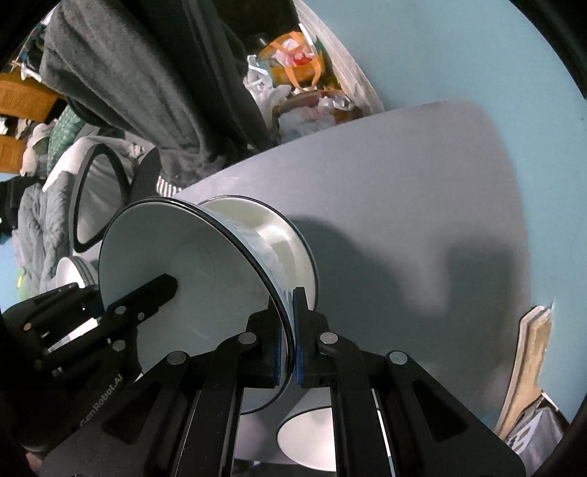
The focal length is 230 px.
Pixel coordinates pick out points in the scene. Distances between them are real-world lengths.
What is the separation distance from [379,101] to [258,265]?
489mm

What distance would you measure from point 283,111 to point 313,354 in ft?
2.104

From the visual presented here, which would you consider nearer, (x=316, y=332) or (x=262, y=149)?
(x=316, y=332)

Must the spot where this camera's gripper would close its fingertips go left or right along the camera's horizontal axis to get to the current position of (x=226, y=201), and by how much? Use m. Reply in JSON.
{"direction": "left", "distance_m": 0.039}

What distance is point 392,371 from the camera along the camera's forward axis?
6.0 centimetres

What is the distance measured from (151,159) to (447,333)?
63.7 cm

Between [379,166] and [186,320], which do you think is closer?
[186,320]

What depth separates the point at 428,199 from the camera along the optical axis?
15.0 cm

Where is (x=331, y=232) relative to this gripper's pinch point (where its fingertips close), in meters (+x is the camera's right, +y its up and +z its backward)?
(0.035, 0.042, -0.042)

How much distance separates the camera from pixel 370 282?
166mm

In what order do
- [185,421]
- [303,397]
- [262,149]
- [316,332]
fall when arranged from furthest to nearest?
[262,149]
[303,397]
[316,332]
[185,421]

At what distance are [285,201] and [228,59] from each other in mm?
123

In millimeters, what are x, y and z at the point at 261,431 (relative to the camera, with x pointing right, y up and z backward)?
(-27, -231, -198)

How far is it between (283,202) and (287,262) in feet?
0.196

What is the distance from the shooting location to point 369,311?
0.166 m

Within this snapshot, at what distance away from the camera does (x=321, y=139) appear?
0.556 ft

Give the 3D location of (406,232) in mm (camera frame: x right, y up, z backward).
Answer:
(94, 5, -157)

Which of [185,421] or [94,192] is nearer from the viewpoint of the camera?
[185,421]

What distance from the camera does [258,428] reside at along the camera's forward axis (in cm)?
19.9

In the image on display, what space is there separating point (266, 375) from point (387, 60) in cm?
44.0

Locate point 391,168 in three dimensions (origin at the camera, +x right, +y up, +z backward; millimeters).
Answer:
(84, 55, -157)

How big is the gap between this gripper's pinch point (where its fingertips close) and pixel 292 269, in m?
0.020

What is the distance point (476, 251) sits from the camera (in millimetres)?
140

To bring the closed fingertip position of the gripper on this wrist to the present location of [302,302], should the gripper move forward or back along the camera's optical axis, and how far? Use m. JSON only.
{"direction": "back", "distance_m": 0.026}

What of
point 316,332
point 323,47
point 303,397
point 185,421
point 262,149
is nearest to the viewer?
point 185,421

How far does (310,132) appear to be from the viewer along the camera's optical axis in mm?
571

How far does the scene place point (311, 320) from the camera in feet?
0.302
